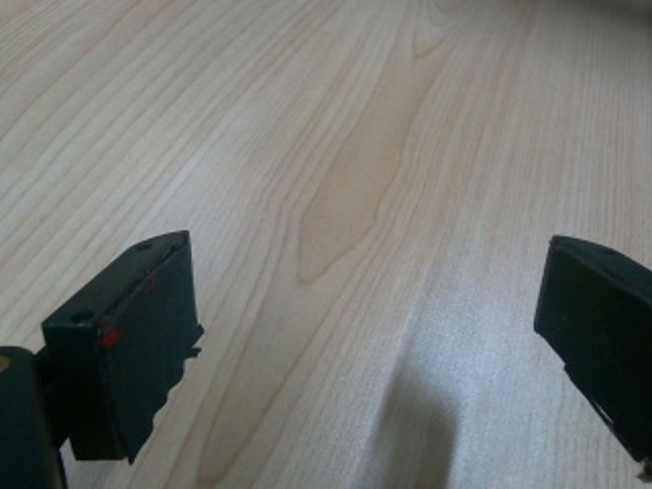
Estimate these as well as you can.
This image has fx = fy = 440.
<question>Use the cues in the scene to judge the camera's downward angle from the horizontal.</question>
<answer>57°</answer>
